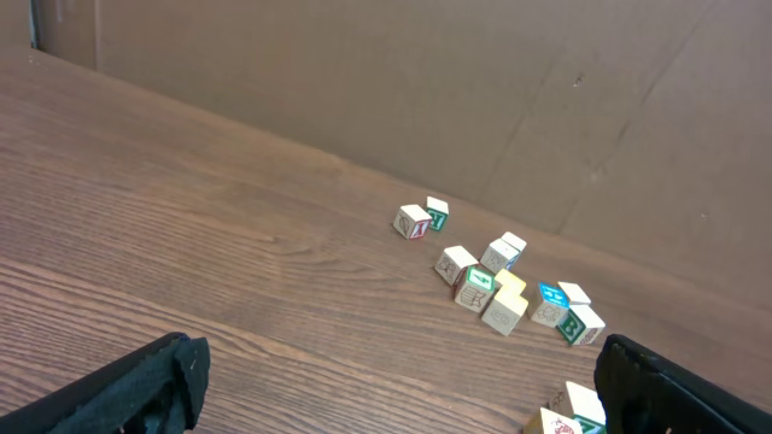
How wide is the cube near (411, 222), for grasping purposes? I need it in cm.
The real-world width of the cube near (411, 222) is close to 4.0 cm.

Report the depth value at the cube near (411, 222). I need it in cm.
The z-distance from the camera to the cube near (411, 222) is 46.8 cm.

